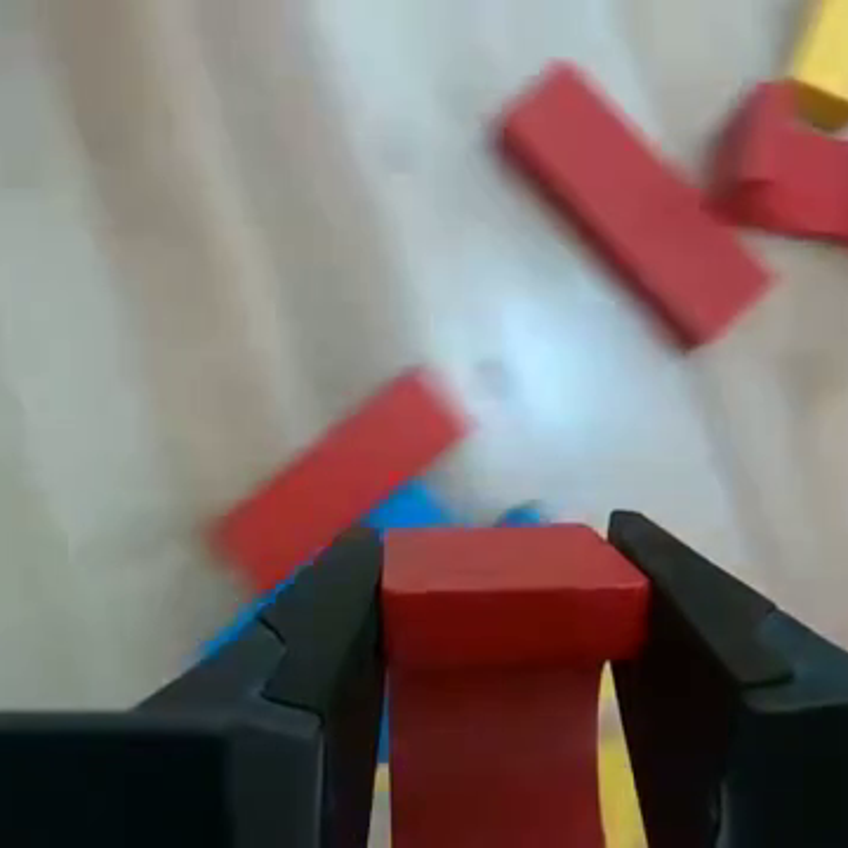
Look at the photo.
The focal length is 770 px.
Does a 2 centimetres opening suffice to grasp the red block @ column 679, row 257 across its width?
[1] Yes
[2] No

[2]

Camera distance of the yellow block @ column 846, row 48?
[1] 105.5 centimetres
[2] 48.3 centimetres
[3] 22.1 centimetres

[3]

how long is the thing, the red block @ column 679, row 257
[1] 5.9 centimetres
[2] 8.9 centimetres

[2]

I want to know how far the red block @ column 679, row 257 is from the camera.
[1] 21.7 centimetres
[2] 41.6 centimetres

[1]

